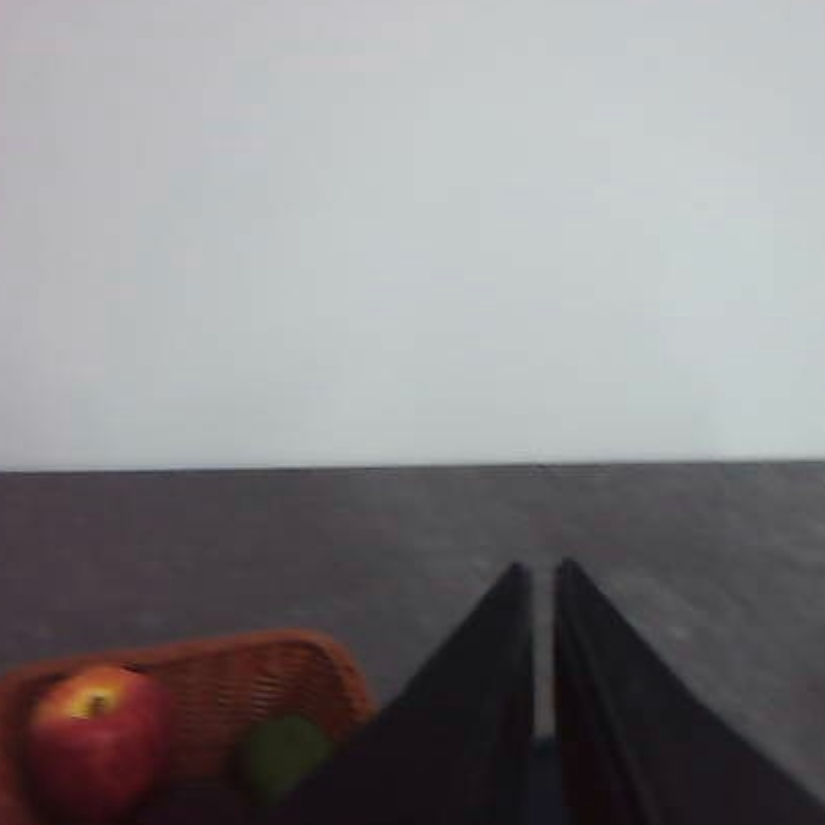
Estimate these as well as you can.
Q1. Left or right: where is the green fruit relative to the jaws?
A1. left

Q2. Say whether the red apple is left of the gripper.
A2. yep

Q3. How far should the end effector advance along its axis to be level with the red apple (mm)?
A3. 254 mm

Q4. Moving forward 520 mm along where it's aimed, does the hand stay short of the green fruit?
A4. nope

Q5. Should the arm shift up or down, in the image from its camera, to be aimed at the red apple?
A5. down

